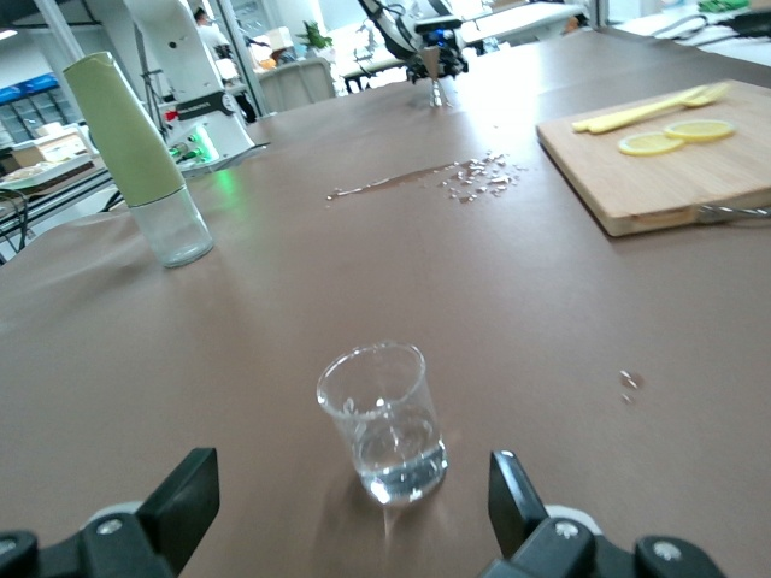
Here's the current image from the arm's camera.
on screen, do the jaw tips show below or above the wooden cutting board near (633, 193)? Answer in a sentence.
The jaw tips appear below the wooden cutting board near (633, 193) in the photo.
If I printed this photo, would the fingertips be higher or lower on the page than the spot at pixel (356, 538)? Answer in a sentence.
The fingertips are higher in the photo.
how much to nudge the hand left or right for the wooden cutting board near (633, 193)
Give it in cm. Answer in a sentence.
The sideways correction needed to align the end effector with the wooden cutting board near (633, 193) is 21.4 cm to the right.
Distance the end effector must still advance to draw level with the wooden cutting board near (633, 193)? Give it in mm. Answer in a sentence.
Projected onto the approach axis, the distance from the fingertips to the wooden cutting board near (633, 193) comes to 229 mm.
